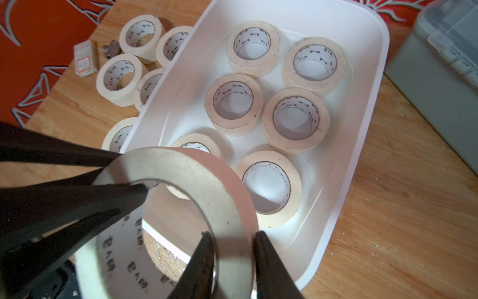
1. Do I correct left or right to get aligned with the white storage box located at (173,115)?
Left
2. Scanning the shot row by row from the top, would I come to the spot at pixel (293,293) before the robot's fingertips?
No
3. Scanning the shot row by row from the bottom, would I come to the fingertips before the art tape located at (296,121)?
Yes
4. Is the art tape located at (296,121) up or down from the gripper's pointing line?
Down
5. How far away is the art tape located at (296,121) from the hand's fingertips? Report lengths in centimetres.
Approximately 29.0 cm
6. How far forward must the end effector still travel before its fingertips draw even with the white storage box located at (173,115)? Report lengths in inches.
Approximately 11.2 in
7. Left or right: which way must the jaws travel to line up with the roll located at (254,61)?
Right
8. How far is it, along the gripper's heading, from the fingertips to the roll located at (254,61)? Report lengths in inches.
Approximately 12.7 in
